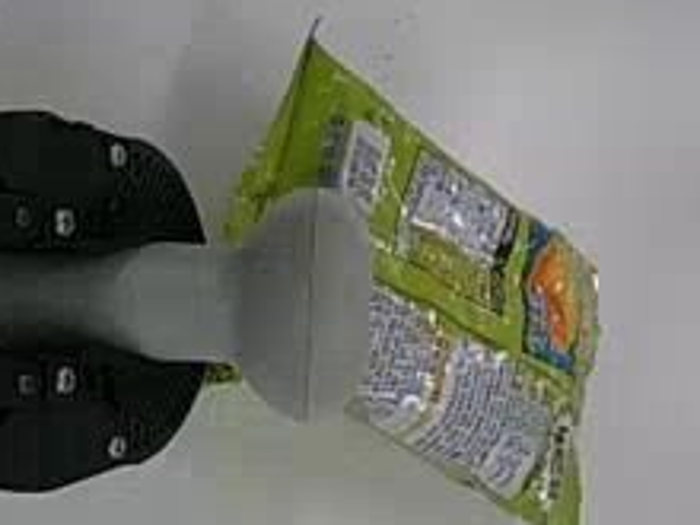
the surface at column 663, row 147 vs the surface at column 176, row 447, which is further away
The surface at column 663, row 147

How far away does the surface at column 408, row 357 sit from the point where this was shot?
0.284 m

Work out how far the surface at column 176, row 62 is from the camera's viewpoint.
0.316 m

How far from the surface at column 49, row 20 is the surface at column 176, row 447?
0.177 m

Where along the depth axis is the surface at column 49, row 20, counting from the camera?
0.290 m

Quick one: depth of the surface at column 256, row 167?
0.297 m

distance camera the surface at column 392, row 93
0.376 m

